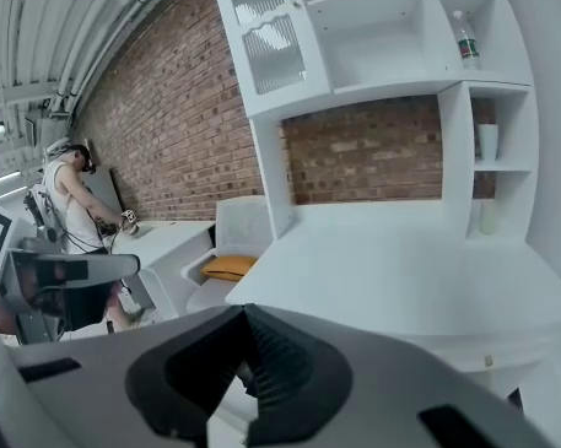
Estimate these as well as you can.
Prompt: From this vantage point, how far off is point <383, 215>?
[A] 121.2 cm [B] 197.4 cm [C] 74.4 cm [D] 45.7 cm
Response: C

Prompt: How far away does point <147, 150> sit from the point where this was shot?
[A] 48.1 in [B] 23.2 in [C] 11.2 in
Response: A

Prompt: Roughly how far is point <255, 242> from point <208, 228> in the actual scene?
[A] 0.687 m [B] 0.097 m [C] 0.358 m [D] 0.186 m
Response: C

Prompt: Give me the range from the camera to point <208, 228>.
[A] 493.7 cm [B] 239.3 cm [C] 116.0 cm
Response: C

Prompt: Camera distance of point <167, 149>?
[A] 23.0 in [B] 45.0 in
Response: B

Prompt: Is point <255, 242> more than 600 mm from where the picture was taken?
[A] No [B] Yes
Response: B

